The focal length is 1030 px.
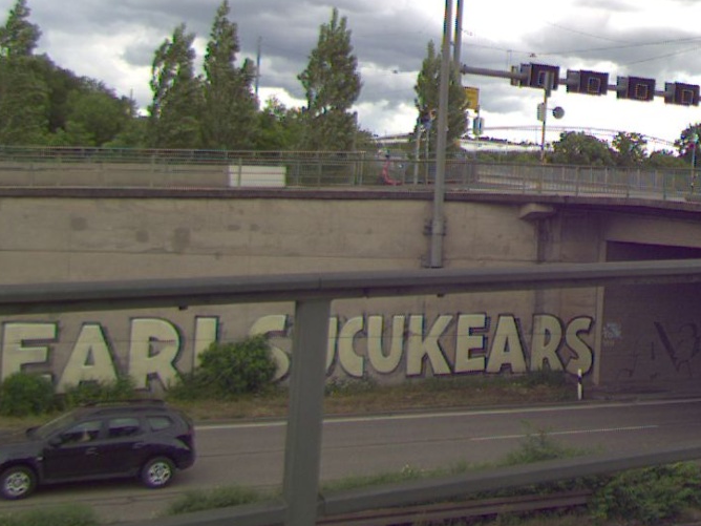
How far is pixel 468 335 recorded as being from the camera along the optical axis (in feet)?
120

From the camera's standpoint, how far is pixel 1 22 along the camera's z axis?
141ft

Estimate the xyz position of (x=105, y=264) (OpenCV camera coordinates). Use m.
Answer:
(-6.89, -0.06, 33.23)

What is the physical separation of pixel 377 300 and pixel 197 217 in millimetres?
6261

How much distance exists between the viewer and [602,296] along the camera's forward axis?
37569 mm

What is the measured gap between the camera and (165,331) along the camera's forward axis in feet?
111

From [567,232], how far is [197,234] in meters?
12.7

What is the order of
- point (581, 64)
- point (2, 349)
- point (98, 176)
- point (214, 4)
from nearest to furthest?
1. point (2, 349)
2. point (98, 176)
3. point (214, 4)
4. point (581, 64)

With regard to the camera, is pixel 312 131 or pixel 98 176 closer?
pixel 98 176

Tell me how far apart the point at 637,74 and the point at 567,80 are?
428cm

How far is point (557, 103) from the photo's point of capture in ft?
118

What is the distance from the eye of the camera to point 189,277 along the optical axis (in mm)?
33861

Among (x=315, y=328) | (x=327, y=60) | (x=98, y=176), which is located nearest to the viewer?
(x=315, y=328)

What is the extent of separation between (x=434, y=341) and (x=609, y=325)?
6.71 meters

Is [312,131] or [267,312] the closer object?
[267,312]

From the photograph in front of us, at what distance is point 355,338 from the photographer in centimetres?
3547

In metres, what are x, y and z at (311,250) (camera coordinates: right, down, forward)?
(-1.15, -0.42, 34.83)

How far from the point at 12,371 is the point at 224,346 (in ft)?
18.3

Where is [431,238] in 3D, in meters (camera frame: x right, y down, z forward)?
(2.76, -0.77, 35.45)

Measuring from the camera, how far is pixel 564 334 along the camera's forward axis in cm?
3756

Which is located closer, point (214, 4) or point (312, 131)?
point (312, 131)

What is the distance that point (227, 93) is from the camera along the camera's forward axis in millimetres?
51137

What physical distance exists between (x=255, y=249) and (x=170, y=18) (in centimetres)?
1458
